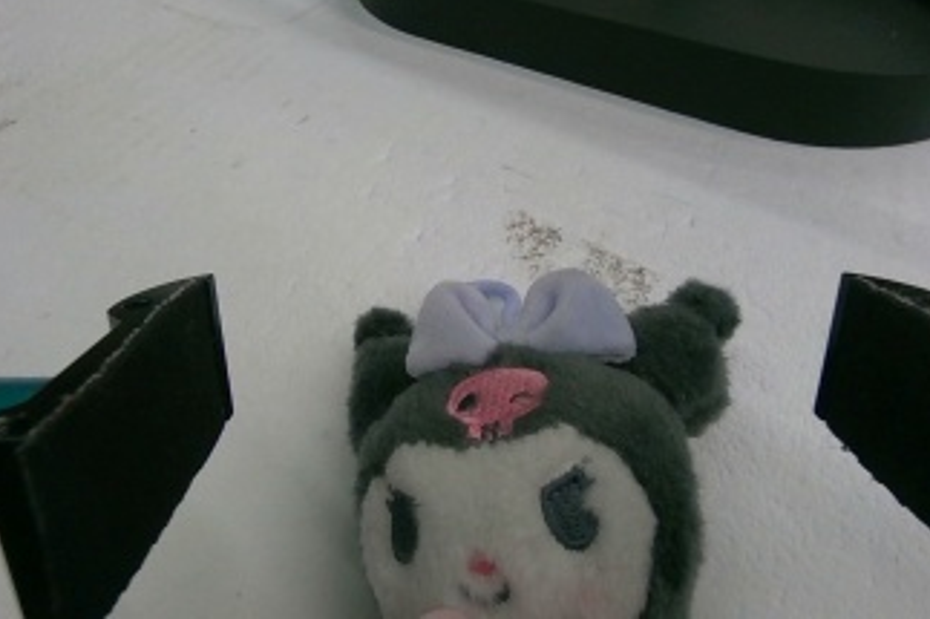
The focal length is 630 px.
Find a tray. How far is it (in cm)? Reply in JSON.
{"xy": [833, 35], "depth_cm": 26.0}
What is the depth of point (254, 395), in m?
0.17
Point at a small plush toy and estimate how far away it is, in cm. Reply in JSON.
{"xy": [534, 401], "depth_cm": 10.8}
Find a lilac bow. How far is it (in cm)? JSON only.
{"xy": [473, 318], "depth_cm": 13.2}
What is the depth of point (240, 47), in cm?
28.5
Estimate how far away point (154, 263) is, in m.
0.20
